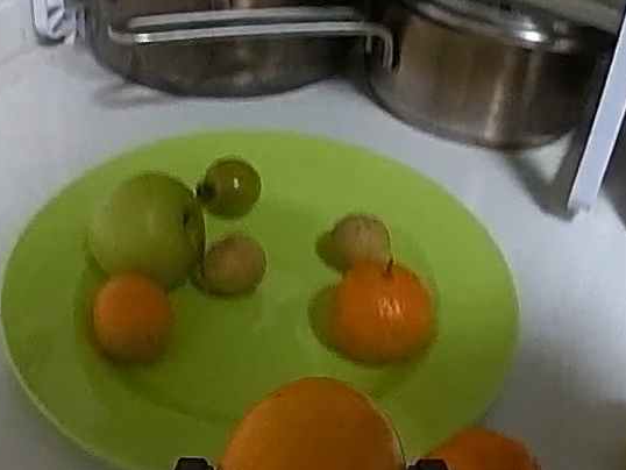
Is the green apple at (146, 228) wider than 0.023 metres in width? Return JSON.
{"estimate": true}
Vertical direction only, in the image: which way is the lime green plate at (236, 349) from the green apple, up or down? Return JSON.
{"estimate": "down"}
